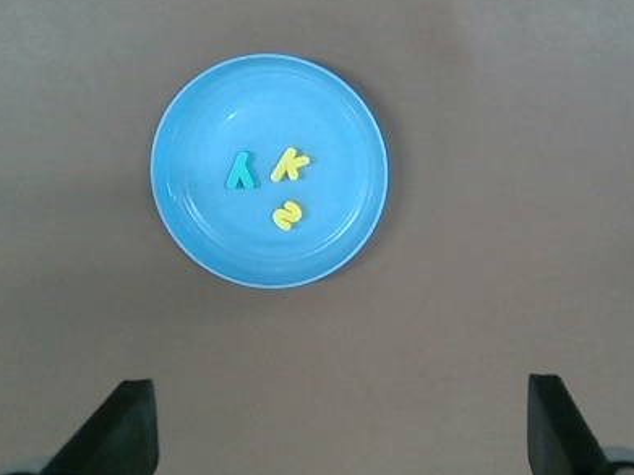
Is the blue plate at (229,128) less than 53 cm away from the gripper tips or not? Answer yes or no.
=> Yes
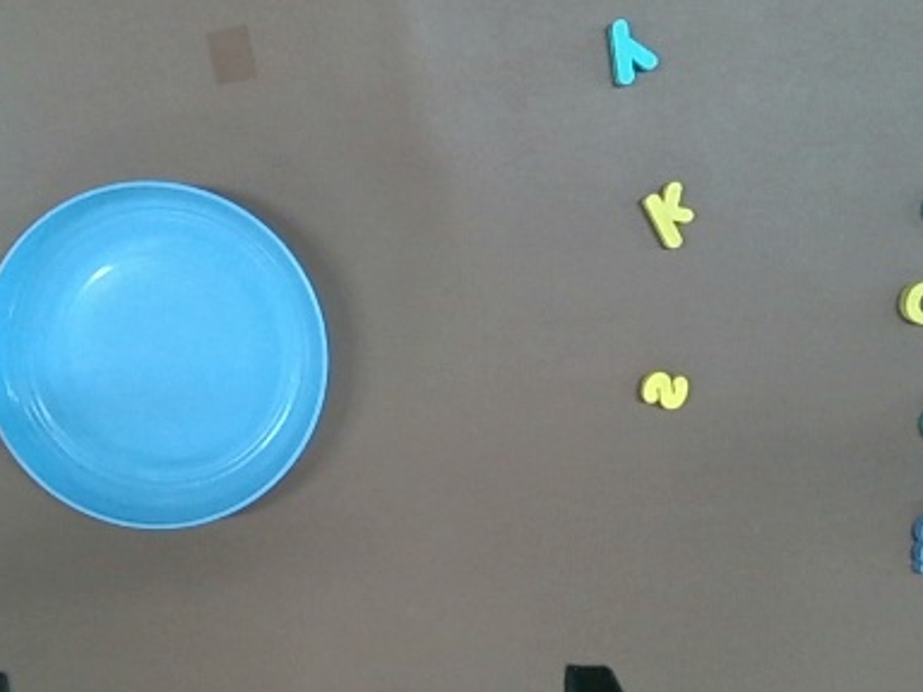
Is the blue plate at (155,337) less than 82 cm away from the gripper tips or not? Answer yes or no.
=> Yes
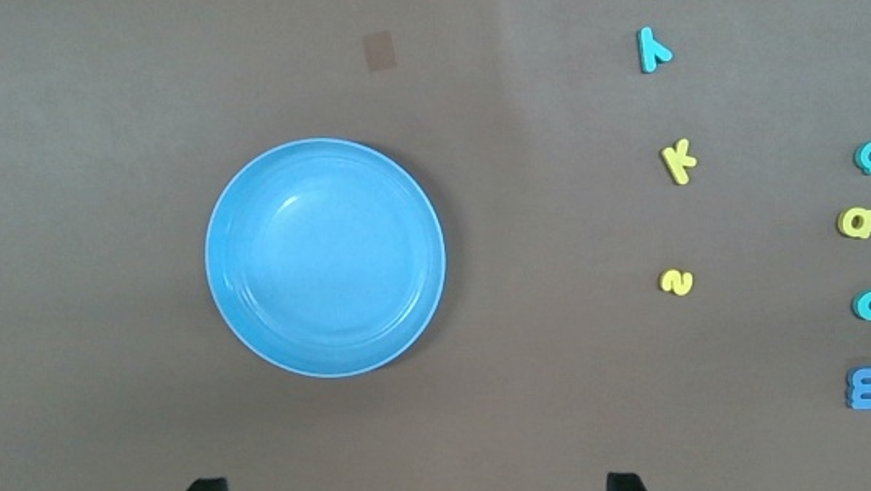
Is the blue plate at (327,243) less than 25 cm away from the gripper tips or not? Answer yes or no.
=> No
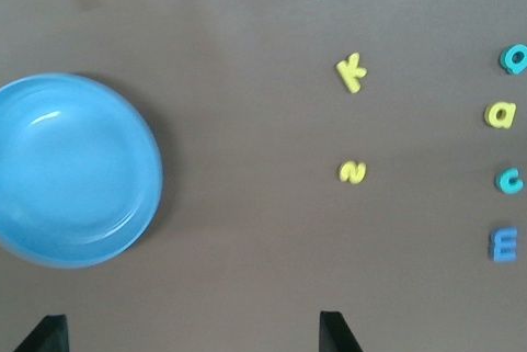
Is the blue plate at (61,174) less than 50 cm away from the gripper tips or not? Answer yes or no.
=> Yes
